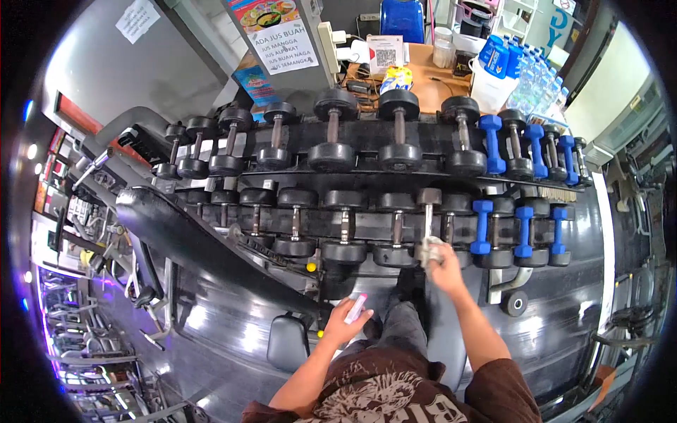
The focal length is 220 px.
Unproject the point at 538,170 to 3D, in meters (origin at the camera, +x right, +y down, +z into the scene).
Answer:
(0.688, -0.154, 0.549)

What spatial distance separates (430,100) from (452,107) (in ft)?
0.988

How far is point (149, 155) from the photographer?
127.6cm

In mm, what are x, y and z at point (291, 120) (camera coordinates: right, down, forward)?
(-214, -351, 748)

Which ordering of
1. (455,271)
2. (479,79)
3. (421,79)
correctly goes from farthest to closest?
(421,79), (479,79), (455,271)

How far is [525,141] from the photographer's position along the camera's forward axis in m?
0.679

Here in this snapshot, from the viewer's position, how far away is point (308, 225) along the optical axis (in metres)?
0.984

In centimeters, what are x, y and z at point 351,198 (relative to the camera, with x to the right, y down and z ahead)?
(1.0, -5.7, 82.1)

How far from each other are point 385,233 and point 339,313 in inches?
19.67

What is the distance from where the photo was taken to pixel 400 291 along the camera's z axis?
50.99 inches

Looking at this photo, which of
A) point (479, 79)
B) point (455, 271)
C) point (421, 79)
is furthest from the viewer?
point (421, 79)

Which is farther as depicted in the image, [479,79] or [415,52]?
[415,52]

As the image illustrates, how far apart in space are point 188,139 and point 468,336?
1374 mm

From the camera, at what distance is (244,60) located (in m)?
0.935

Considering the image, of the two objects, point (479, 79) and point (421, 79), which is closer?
point (479, 79)

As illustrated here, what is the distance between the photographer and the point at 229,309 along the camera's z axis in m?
1.467

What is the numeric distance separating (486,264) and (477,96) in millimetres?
680

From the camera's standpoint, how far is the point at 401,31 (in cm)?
164.7

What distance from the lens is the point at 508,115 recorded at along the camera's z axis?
53.5 cm

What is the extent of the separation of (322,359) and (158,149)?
6.543 feet

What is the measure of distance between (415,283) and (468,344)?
0.893 metres

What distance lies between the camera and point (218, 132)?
33.39 inches
